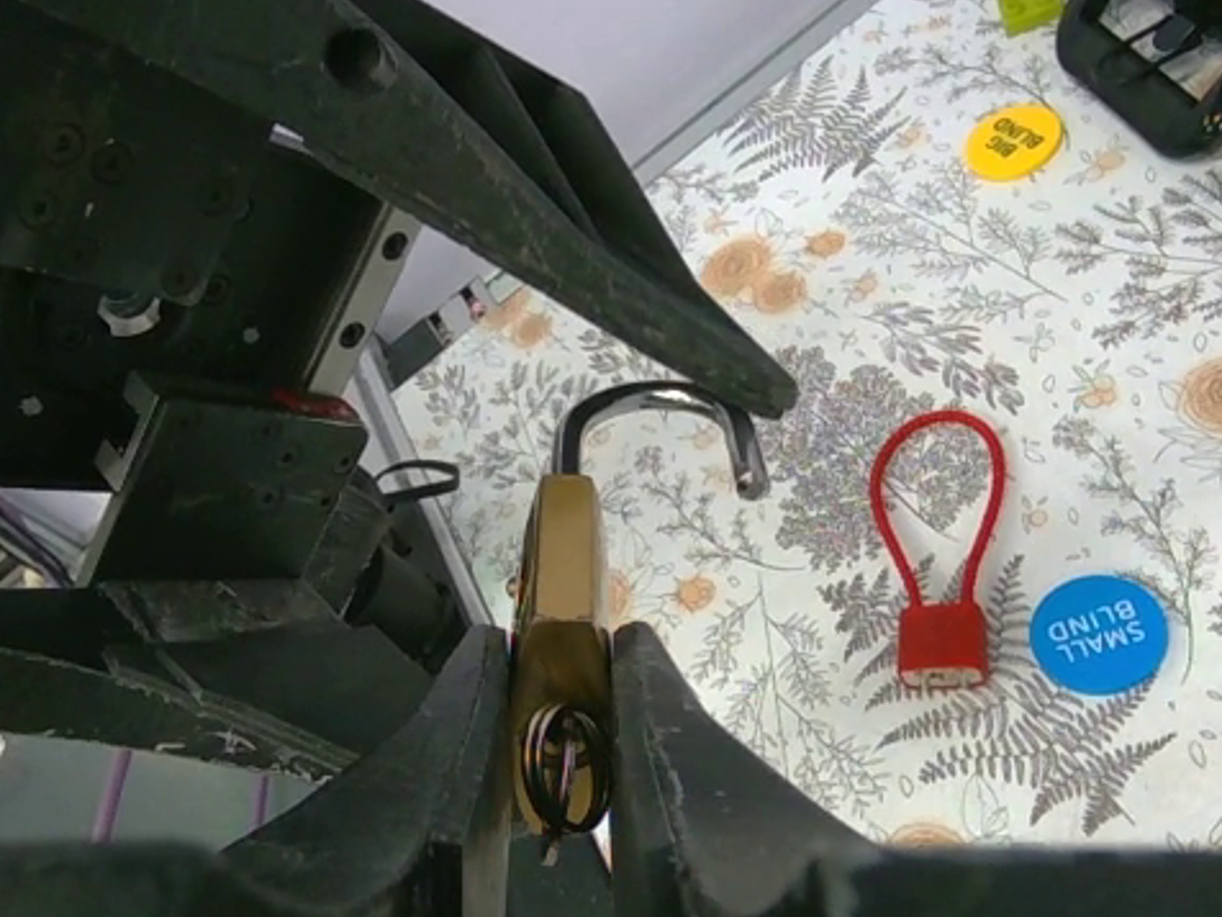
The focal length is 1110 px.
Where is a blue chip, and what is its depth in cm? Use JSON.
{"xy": [1097, 620], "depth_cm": 43.6}
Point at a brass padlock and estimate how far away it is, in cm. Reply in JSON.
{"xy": [560, 622], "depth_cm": 12.7}
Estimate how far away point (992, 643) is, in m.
0.46
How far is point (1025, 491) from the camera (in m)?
0.49
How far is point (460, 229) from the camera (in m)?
0.16
